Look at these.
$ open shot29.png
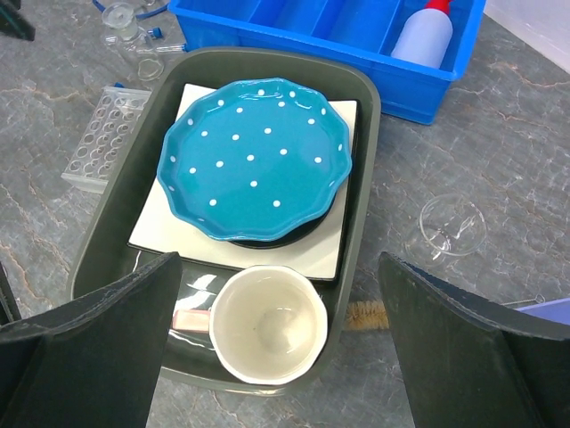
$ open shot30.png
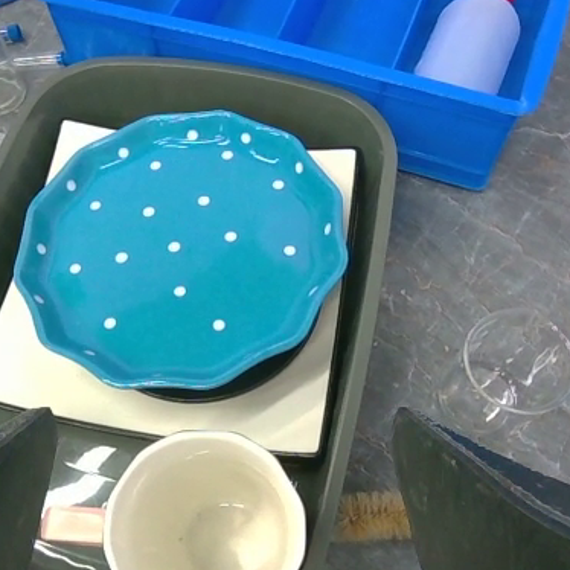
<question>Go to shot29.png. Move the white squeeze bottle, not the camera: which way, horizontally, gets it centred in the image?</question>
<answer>Left</answer>
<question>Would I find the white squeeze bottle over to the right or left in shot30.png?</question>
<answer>Right</answer>
